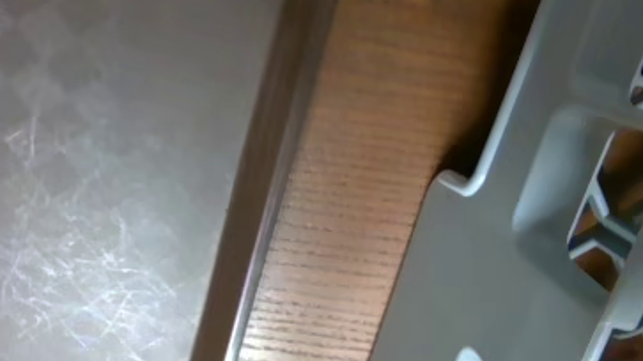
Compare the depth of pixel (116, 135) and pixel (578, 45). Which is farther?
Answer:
pixel (116, 135)
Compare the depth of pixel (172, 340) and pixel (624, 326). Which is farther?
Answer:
pixel (172, 340)
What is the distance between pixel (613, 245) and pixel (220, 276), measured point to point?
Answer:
13.6 centimeters
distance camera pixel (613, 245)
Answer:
19.1 centimeters
